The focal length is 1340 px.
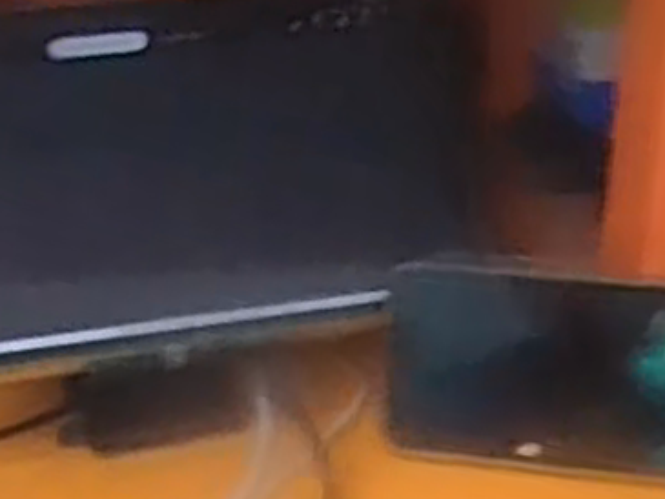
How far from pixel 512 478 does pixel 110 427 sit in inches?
6.68

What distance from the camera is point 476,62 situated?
2.281 feet

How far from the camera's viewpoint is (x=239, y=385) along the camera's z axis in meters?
0.58

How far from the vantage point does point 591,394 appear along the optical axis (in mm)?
529

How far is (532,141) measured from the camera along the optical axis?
69.6cm

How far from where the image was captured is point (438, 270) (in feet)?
1.75

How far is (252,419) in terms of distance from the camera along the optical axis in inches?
22.04

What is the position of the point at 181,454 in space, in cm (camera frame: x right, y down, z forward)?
(-6.2, 8.4, 54.6)

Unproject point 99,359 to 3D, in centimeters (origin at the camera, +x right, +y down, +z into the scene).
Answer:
(-9.2, 4.3, 52.2)

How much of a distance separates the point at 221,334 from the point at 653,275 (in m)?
0.17

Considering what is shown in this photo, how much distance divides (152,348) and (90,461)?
0.196ft

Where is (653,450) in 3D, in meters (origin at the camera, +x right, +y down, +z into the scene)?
(0.122, 0.077, 0.523)

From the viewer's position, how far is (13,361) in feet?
1.70

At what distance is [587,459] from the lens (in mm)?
528

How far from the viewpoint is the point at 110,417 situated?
569 millimetres

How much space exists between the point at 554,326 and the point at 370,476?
0.09 meters
